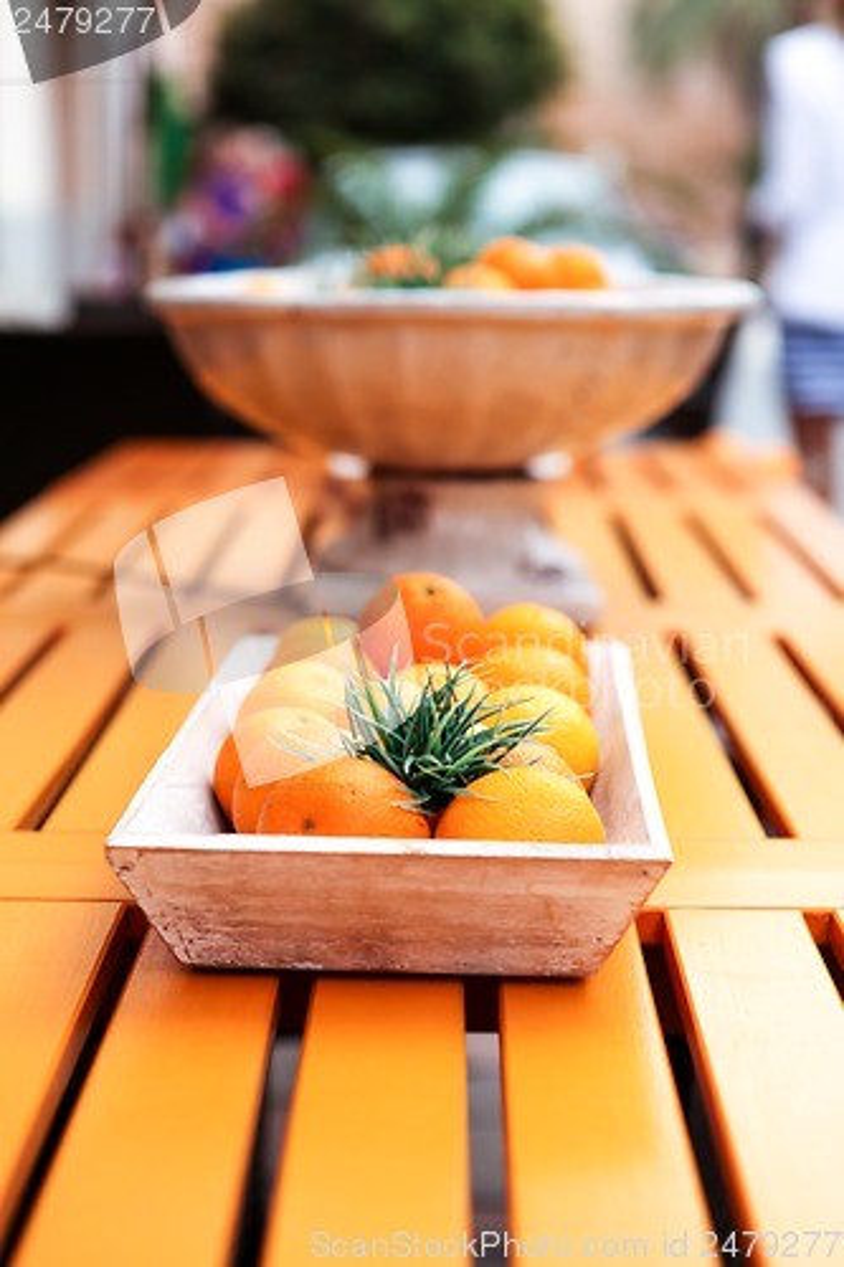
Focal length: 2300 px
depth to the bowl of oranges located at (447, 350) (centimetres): 170.3
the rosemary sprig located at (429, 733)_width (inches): 3.7
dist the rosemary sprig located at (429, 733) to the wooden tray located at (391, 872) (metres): 0.102
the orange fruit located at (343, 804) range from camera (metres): 1.065
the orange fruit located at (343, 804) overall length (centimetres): 7.6
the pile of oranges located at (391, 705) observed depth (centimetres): 111.8
